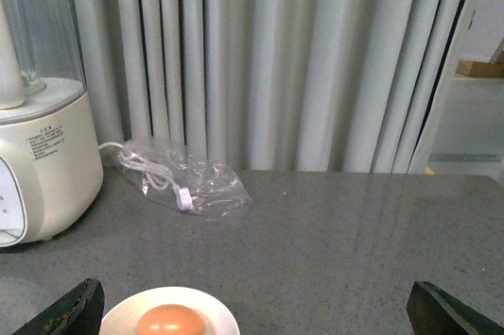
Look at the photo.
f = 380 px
- Horizontal alignment with the white blender requires moving which way, left or right?
- left
- Ignoring left-right and up-down, how far ahead of the fingers along the gripper's axis is the white blender, in centimetres?
- 28.0 cm
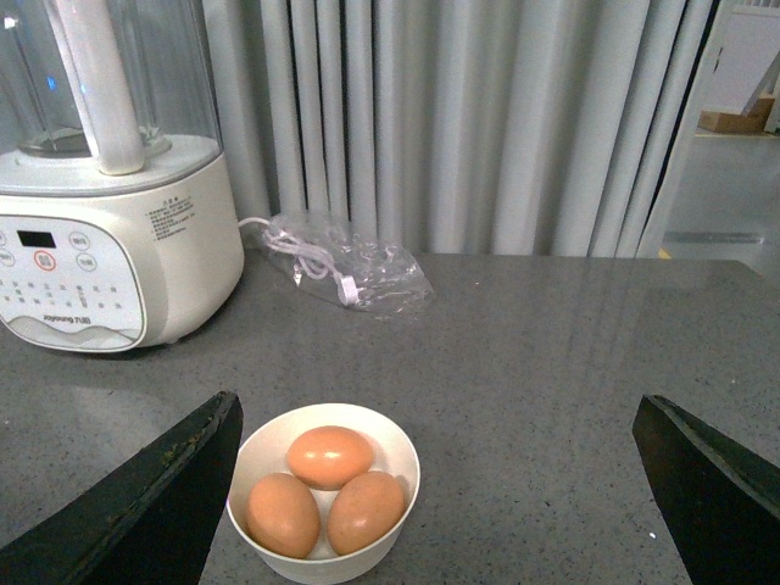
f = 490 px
- Horizontal alignment with the white blender requires moving which way, left or right?
- left
- Ignoring left-right and up-down, how far ahead of the fingers along the gripper's axis is the egg @ <329, 456>, in centimetres?
- 14.5 cm
